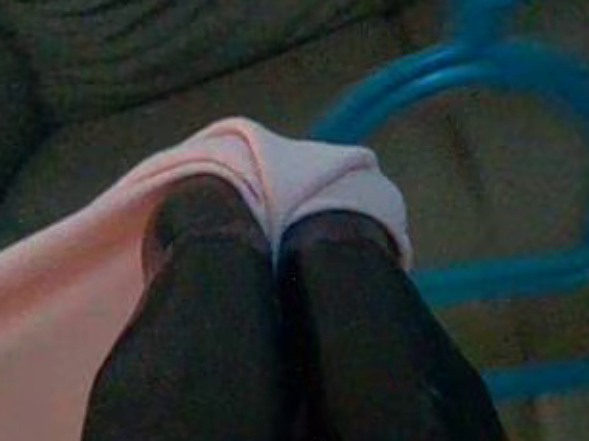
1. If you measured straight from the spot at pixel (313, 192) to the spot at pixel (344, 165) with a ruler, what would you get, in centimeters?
~0.7 cm
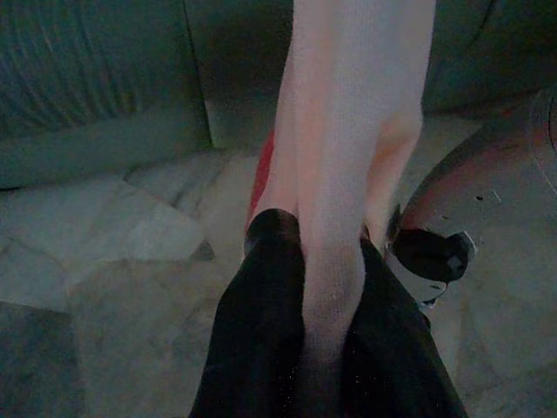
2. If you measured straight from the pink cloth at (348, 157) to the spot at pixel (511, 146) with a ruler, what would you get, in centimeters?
~27.0 cm
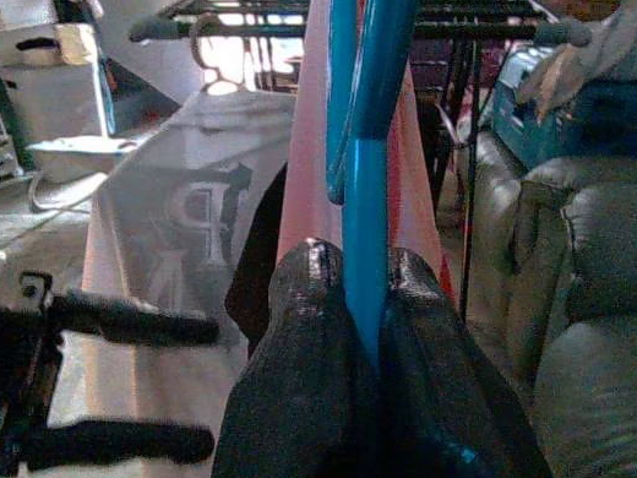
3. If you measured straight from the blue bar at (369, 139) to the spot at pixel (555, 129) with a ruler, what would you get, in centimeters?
~108.1 cm
